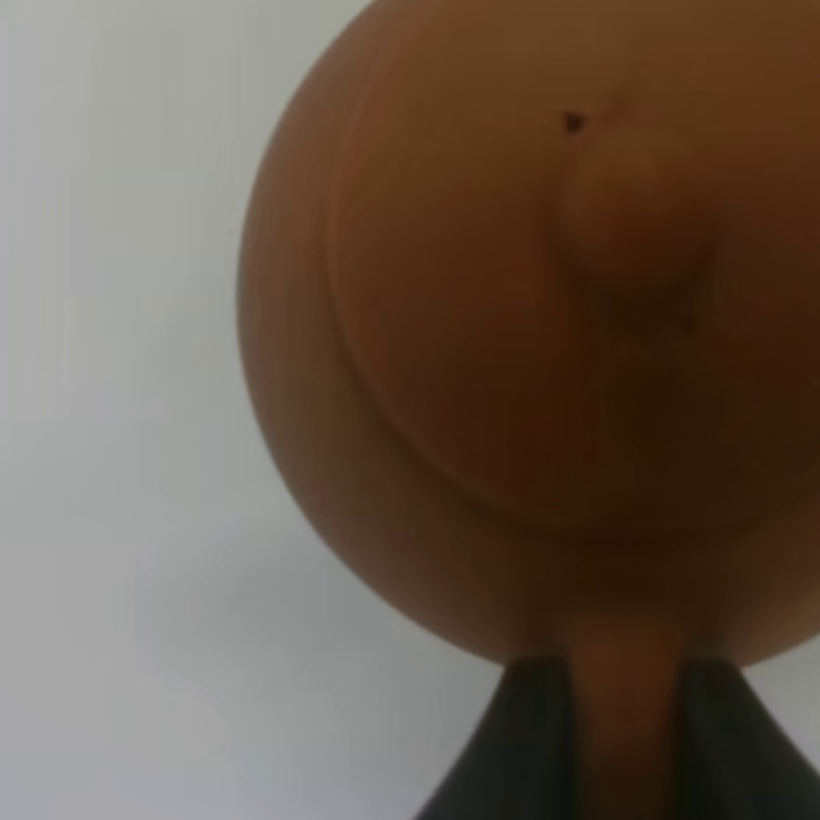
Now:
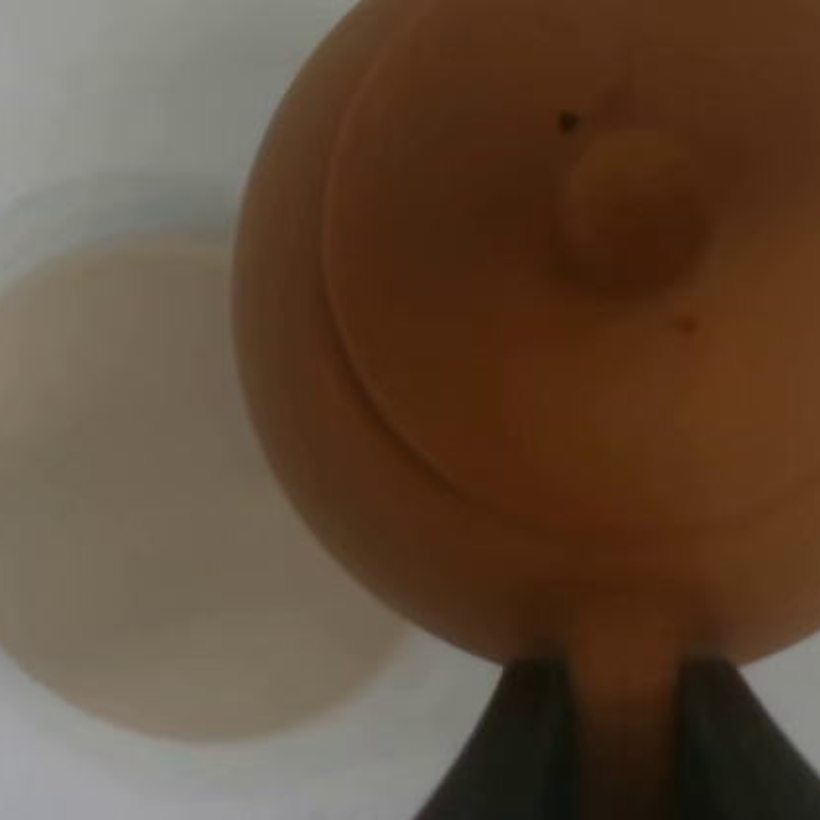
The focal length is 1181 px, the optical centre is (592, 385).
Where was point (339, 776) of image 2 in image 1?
out of view
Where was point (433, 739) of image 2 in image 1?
out of view
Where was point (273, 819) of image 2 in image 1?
out of view
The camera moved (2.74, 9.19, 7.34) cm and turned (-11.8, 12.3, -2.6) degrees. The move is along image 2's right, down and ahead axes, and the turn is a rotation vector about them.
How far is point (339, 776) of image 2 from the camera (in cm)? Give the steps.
Same point in image 1: out of view, so can't triangulate
Estimated depth ≈ 26.6 cm
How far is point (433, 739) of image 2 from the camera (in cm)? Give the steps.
Same point in image 1: out of view, so can't triangulate
Estimated depth ≈ 26.1 cm
